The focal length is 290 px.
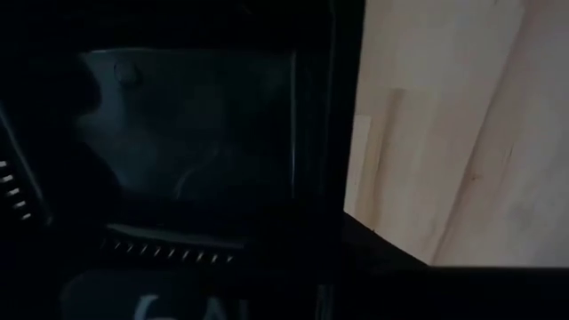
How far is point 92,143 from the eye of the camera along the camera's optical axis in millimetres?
215

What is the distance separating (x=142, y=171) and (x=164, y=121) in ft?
0.15

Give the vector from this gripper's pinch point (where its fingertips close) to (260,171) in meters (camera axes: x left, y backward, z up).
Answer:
(0.030, -0.111, 0.013)

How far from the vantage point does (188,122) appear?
20.6 centimetres

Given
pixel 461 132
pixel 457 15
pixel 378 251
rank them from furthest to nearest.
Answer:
pixel 461 132 > pixel 457 15 > pixel 378 251

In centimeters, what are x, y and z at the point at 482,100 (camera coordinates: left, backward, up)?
(-14.5, -21.0, 4.6)

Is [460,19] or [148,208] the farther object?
[148,208]

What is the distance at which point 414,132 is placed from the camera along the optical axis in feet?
0.75

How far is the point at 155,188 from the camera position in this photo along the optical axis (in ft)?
0.75

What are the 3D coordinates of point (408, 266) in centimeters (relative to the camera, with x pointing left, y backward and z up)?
(-2.5, -6.0, -2.2)

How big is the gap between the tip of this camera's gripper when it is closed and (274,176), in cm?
11.5

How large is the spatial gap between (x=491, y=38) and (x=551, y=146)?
104 millimetres

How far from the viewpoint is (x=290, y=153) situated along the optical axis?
215mm

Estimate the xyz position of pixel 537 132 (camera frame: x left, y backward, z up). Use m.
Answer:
(-0.192, -0.218, 0.023)

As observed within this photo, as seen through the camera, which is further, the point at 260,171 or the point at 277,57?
the point at 260,171

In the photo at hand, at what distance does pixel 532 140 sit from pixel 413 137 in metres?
0.09

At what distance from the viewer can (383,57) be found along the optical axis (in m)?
0.20

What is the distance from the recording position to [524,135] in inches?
8.66

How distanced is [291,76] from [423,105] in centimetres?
10.5

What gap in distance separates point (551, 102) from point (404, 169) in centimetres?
11.1

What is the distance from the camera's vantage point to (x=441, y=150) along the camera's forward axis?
0.23 metres

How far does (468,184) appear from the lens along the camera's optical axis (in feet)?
0.81

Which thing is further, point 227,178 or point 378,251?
point 227,178

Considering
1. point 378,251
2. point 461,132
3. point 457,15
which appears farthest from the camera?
point 461,132

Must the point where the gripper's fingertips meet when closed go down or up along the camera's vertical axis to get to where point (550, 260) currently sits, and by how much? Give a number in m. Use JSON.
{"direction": "down", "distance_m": 0.076}

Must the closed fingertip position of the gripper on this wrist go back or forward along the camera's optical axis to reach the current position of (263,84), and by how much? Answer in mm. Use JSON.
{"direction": "forward", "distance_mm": 85}

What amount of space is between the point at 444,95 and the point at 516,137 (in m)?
0.07
